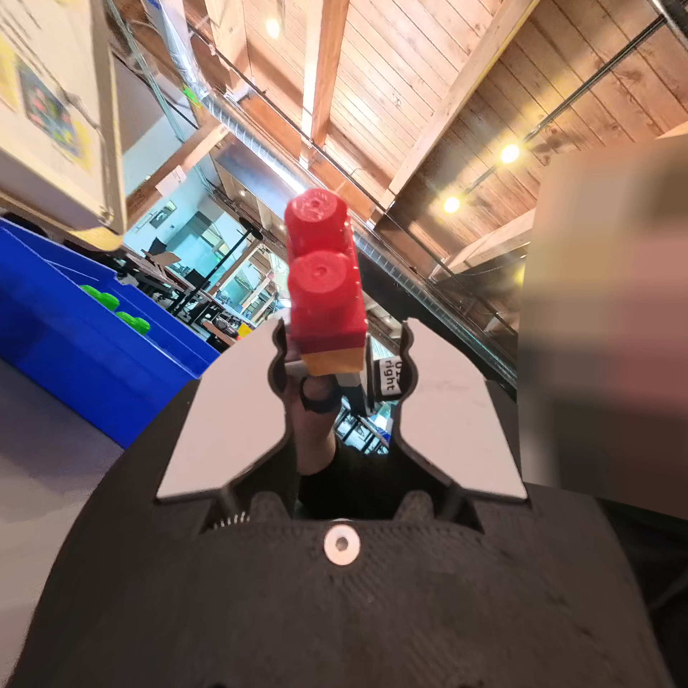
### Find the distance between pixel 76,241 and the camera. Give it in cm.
21.6 cm

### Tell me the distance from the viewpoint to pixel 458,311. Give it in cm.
422.7 cm

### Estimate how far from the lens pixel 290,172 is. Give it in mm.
3763 mm

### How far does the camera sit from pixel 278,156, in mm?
3713 mm

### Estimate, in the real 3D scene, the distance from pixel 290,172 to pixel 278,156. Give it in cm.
23.0 cm

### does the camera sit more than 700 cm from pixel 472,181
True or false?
False

